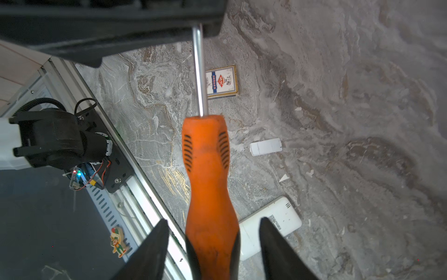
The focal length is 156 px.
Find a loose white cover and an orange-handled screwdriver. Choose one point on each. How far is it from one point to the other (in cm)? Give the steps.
Loose white cover: pixel (266, 146), depth ≈ 31.2 cm
Orange-handled screwdriver: pixel (207, 174), depth ≈ 6.9 cm
Gap across the image ≈ 10.7 cm
Depth gap = 31.2 - 6.9 = 24.3 cm
Distance = √(gap across the image² + depth gap²) = √(10.7² + 24.3²) = 26.6 cm
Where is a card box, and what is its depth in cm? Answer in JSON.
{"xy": [221, 81], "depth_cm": 33.0}
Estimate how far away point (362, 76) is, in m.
0.302
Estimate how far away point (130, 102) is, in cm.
38.3
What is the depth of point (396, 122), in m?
0.282
